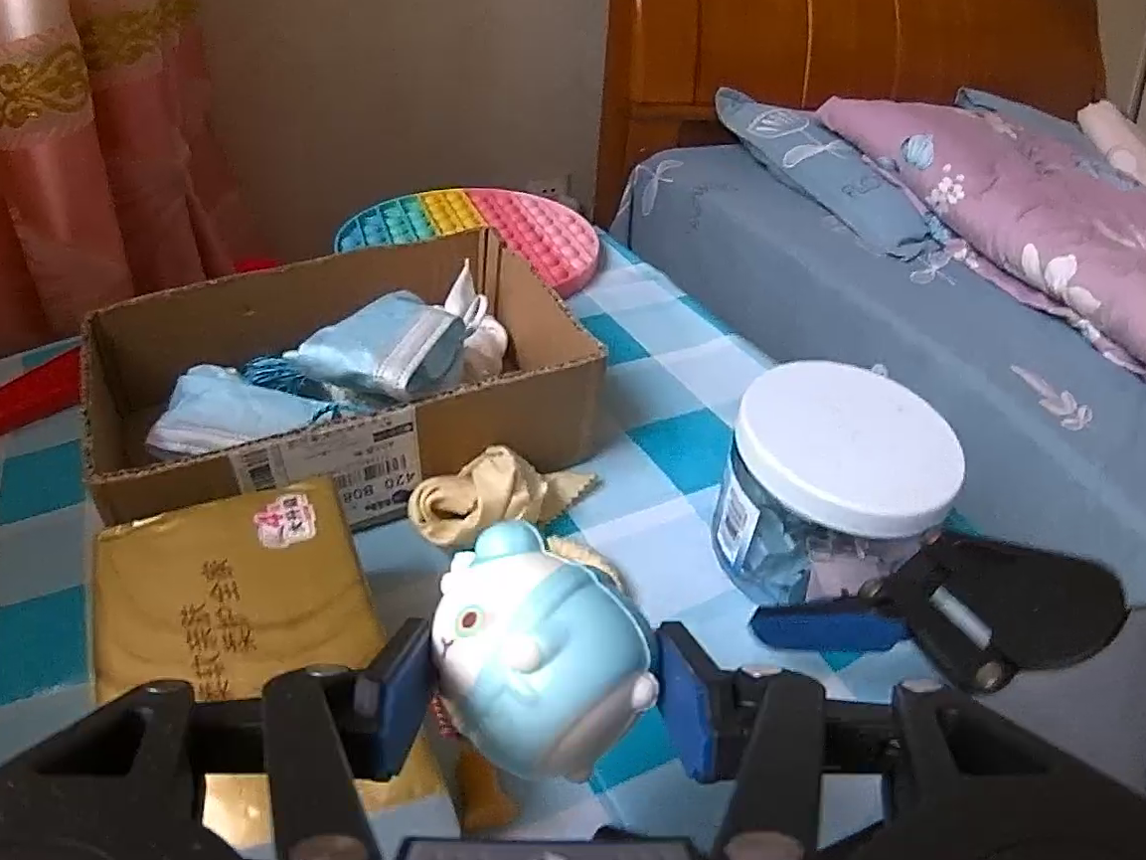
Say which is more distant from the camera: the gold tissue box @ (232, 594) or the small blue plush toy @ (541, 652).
The gold tissue box is further away.
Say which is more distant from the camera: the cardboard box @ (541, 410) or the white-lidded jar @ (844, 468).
The cardboard box is further away.
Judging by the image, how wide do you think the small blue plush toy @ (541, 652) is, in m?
About 0.045 meters.
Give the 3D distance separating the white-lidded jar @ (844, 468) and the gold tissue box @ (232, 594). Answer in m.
It's about 0.216 meters.
